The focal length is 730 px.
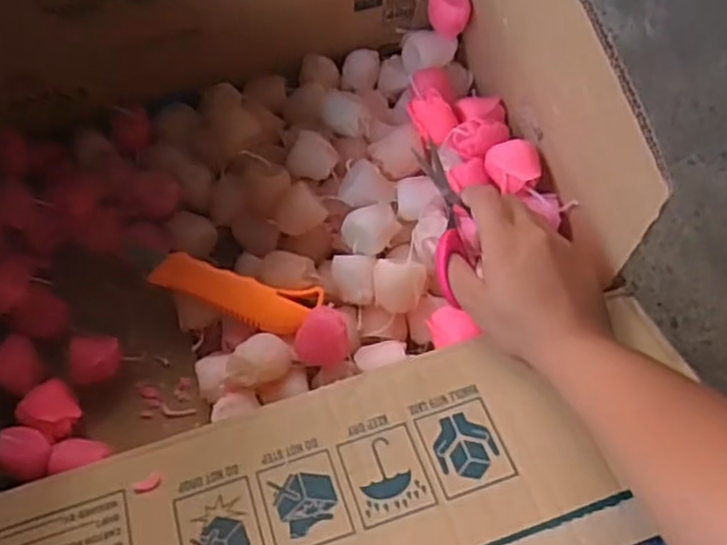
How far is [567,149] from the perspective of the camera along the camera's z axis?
499 millimetres

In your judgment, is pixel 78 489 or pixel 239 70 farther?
pixel 239 70

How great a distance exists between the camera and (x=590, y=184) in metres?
0.478

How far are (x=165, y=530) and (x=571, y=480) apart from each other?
0.776 ft

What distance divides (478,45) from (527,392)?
0.308 meters

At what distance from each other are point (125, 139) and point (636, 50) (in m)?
0.906

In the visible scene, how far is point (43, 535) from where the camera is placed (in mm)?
416

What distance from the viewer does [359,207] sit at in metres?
0.571

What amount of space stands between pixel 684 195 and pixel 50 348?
927 mm

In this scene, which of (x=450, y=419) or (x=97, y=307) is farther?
(x=97, y=307)

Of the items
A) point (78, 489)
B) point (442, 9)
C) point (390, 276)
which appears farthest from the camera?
point (442, 9)

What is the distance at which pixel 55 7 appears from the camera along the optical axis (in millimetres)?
519

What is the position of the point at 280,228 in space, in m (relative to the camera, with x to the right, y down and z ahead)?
(-0.066, -0.035, 0.574)

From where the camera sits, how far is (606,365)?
1.267 ft

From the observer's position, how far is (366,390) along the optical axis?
0.466 metres

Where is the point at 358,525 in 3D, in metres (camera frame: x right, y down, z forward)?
(-0.003, 0.145, 0.416)

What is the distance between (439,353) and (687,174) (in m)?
0.798

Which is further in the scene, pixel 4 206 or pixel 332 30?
pixel 332 30

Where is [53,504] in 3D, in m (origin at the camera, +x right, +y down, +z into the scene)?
(-0.184, 0.138, 0.429)

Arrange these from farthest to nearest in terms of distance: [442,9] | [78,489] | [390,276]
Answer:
1. [442,9]
2. [390,276]
3. [78,489]

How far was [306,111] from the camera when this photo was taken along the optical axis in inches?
24.55

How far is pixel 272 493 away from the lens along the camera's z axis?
0.427m

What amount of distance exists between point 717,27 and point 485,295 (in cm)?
98.0
